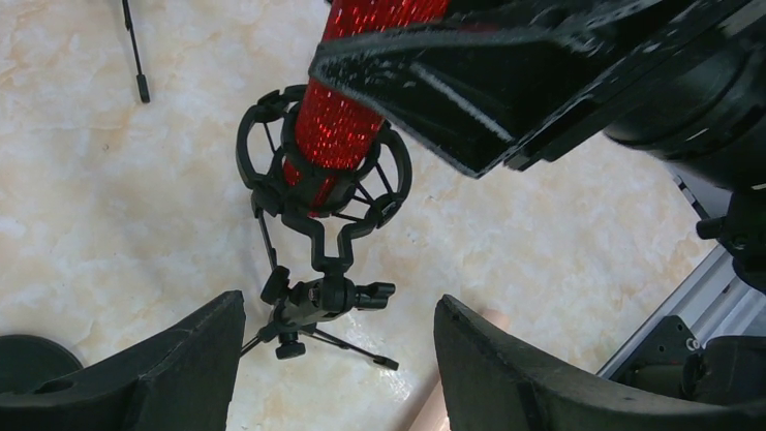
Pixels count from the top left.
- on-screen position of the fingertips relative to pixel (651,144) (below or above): Below
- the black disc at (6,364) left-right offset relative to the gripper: Left 23 cm
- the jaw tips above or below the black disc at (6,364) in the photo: Above
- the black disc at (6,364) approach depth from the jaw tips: 6 cm
